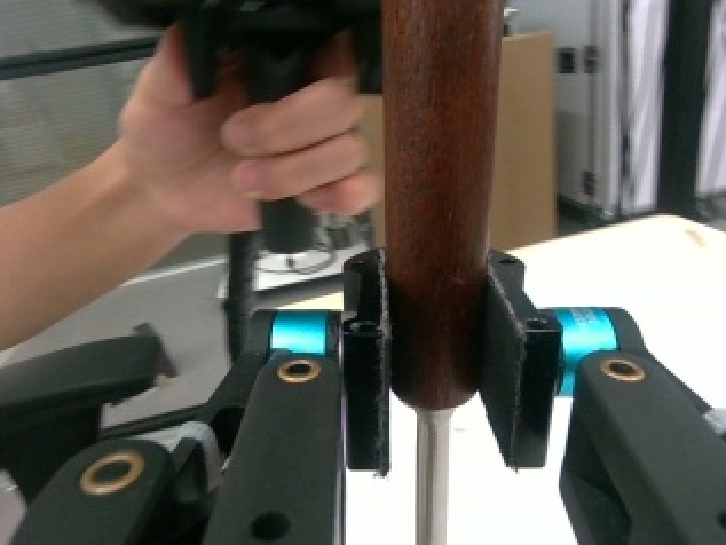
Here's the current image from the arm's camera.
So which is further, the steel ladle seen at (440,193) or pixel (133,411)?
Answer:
Pixel (133,411).
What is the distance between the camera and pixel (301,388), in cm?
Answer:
6.8 cm.
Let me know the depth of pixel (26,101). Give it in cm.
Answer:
229.4 cm.
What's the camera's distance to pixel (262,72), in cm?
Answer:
18.0 cm.
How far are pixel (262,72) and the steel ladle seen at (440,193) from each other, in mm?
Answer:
126 mm.
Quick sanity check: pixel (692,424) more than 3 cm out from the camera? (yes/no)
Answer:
Yes.
